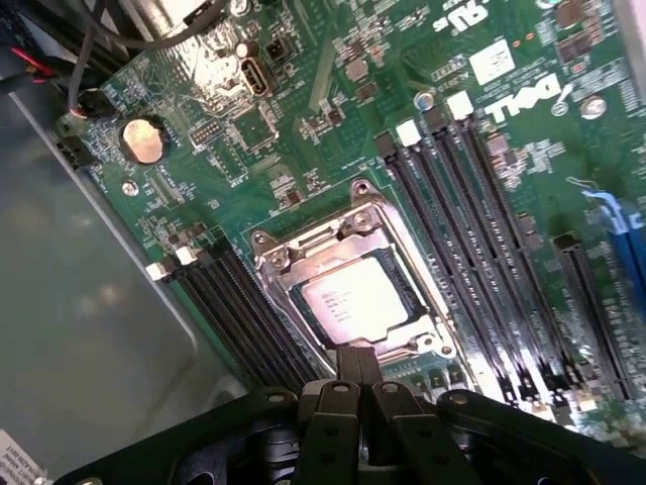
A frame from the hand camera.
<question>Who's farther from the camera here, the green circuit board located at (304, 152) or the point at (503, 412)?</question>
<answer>the green circuit board located at (304, 152)</answer>
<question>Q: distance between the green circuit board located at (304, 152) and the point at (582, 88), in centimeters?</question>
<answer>11.0 cm</answer>
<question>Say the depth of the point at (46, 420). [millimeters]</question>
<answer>141 mm</answer>
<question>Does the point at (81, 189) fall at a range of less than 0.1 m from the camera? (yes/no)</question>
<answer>no</answer>
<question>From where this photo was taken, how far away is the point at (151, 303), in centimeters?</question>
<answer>20.5 cm</answer>
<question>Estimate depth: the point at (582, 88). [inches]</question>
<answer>5.7 in</answer>
